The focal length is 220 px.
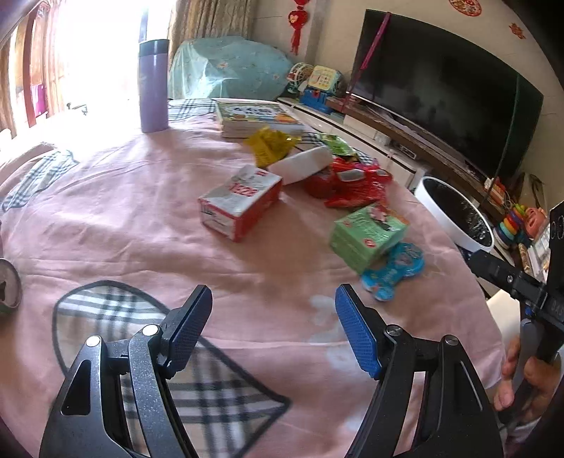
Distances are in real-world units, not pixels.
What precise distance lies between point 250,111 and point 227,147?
156 mm

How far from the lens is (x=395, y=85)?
3.149ft

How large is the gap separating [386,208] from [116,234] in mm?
290

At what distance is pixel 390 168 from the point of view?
1.04 metres

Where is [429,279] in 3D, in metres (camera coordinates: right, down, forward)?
(0.181, 0.056, 0.197)

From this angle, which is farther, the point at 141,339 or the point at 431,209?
the point at 431,209

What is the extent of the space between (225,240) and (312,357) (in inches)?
5.03

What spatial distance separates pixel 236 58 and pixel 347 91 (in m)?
0.91

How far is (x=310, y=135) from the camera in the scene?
0.42 meters

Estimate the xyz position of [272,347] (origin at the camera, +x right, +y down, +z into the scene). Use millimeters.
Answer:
(1, 80, 136)

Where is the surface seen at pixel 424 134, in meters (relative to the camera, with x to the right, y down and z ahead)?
(0.912, -0.574, 0.958)

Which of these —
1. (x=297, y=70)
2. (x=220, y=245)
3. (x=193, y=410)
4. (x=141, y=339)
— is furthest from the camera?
(x=297, y=70)

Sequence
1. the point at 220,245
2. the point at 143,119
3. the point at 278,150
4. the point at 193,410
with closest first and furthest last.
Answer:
1. the point at 193,410
2. the point at 220,245
3. the point at 278,150
4. the point at 143,119

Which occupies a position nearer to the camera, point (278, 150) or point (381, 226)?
point (381, 226)

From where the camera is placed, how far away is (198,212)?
0.723ft

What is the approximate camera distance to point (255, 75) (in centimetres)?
134.5

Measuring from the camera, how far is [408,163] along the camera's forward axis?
96.7 cm

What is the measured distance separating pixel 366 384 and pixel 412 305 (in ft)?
0.31

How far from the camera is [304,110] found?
1351 millimetres

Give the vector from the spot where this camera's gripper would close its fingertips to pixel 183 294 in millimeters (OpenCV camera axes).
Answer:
(-68, 14, 24)

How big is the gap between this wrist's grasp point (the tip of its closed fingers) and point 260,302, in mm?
38

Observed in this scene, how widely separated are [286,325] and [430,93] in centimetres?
141.9

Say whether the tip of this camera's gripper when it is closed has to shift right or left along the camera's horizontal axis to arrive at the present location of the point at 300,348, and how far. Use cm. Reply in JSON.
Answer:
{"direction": "right", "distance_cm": 2.1}

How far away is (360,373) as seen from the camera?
0.13 metres

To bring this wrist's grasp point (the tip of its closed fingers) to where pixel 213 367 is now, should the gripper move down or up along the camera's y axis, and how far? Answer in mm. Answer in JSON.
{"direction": "down", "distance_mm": 53}

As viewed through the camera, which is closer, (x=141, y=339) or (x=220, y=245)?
(x=141, y=339)

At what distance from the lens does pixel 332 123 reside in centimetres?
123.0
